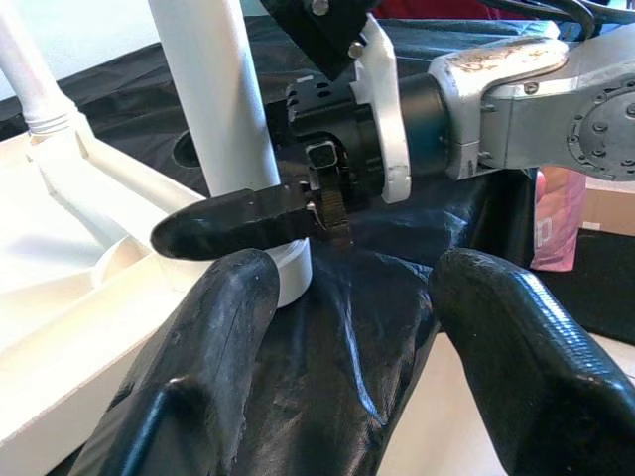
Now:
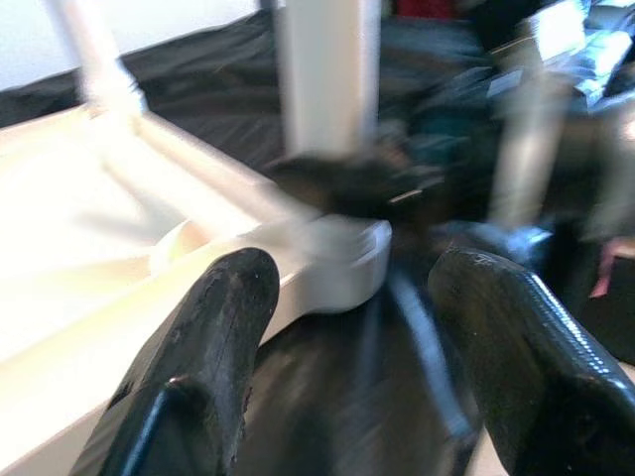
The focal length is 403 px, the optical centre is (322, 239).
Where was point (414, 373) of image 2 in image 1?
[335, 363]
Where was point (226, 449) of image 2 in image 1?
on the gripper
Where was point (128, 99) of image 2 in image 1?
[70, 124]
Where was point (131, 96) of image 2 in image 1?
[72, 121]
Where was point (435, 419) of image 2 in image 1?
[351, 403]
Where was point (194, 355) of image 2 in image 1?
on the gripper
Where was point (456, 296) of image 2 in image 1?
on the gripper
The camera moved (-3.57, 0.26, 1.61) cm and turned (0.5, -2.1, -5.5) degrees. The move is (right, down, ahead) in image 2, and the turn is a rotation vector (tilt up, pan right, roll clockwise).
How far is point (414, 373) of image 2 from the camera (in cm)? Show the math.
In image 1: (335, 363)
Lens distortion: small
With the camera's turn undone = (335, 363) rotated by (-0.5, 2.1, 5.5) degrees = (338, 368)
Disparity in x = 338 - 414 = -76 px
Pixels from centre = 338 - 322 = 16 px
Depth = (focal length * move right - pixels from centre * move ahead) / disparity = (403 * (-3.57) - 16 * 1.61) / (-76) = (-1438.71 - 25.76) / (-76) = -1464.47 / (-76) = 19.3 cm
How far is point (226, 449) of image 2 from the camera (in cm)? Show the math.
In image 1: it moves with the camera, so can't triangulate
Depth by eye: about 6.8 cm
